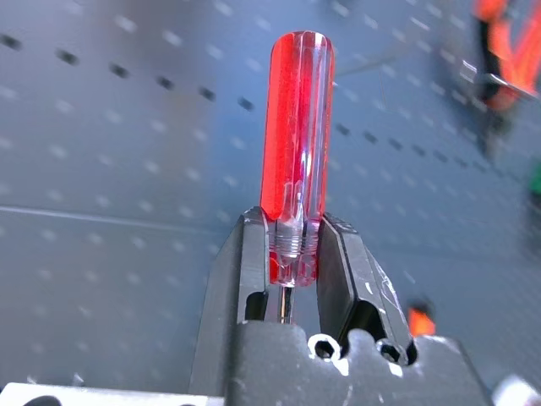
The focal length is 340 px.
what depth is point (96, 52) at
A) 37.1 centimeters
B) 18.3 centimeters
Answer: B
How far away from the viewer does point (467, 117) sit?
A) 49.0 centimeters
B) 15.6 centimeters
C) 27.7 centimeters
D) 86.8 centimeters
Answer: C
How far is point (467, 117) from point (190, 244)?
A) 184.5 centimeters
B) 48.0 centimeters
C) 94.1 centimeters
D) 24.5 centimeters
Answer: D
What depth would a depth sensor at the camera report for point (45, 312)?
A) 29.7 centimeters
B) 13.9 centimeters
C) 20.3 centimeters
Answer: C
how much behind point (293, 181) is point (167, 244)
A) 9.9 centimeters
B) 19.9 centimeters
Answer: A
